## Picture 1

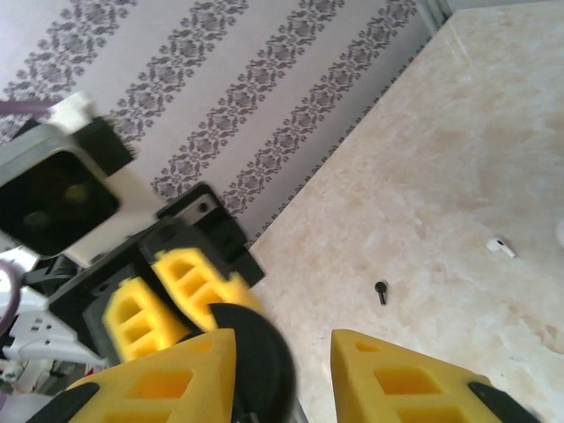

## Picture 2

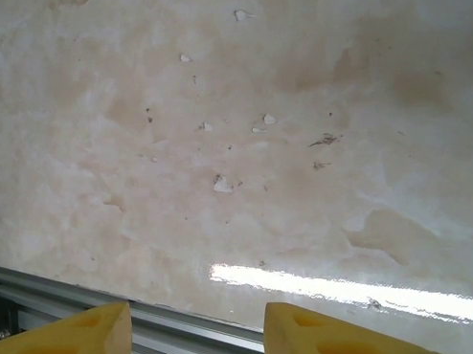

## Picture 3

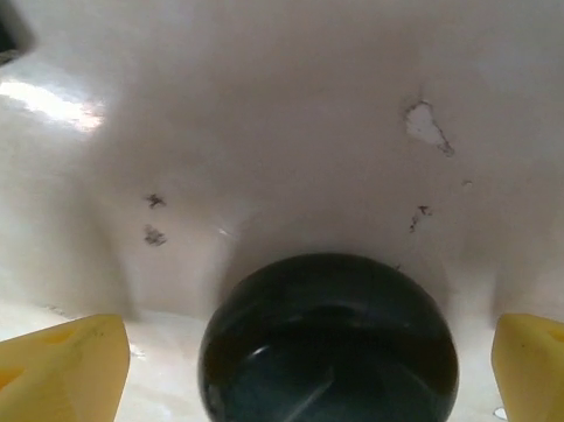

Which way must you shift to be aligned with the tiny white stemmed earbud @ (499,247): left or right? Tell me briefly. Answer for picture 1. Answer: Going by the photo, right.
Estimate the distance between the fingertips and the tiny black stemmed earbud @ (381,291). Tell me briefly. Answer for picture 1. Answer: 41.1 centimetres away.
